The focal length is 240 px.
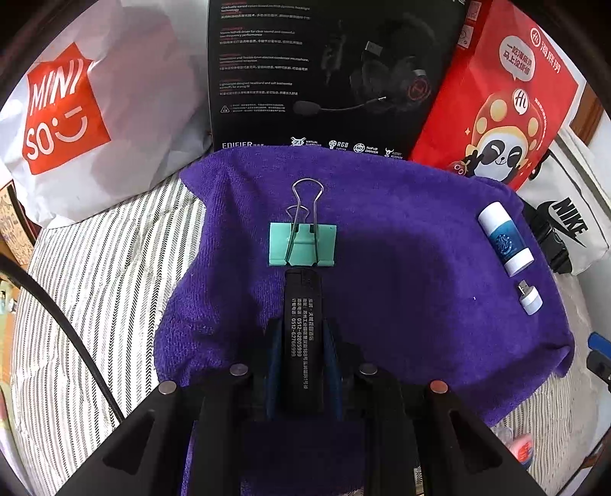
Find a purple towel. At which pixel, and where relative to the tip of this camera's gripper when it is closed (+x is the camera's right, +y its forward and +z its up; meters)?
[420, 248], offset (0.096, 0.042, 0.048)

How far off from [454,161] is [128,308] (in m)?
0.330

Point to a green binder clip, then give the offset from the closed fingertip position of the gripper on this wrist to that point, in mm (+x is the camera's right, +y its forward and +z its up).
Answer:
(303, 244), offset (1, 12, 47)

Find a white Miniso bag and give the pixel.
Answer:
(76, 115)

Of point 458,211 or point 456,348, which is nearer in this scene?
point 456,348

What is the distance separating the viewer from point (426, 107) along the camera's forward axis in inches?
6.60

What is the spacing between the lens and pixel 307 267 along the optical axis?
0.486 ft

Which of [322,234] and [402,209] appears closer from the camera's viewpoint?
[322,234]

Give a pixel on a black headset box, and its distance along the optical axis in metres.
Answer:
[325, 73], 0.142 metres

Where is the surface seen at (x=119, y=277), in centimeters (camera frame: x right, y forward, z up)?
(-13.5, 13.5, -0.9)

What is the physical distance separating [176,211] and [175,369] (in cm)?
13.7

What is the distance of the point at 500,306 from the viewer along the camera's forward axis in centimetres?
15.4

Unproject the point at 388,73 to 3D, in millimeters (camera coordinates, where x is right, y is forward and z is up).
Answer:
(74, 140, 165)

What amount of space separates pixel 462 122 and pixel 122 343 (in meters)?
0.344

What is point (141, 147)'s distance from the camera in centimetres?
13.1

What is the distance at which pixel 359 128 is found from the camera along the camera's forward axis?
0.629ft

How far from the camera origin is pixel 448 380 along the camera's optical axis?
0.120m

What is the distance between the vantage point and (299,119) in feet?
0.589

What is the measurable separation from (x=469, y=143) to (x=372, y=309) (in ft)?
0.703

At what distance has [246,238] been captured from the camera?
14.5cm

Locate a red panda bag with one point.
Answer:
(504, 115)
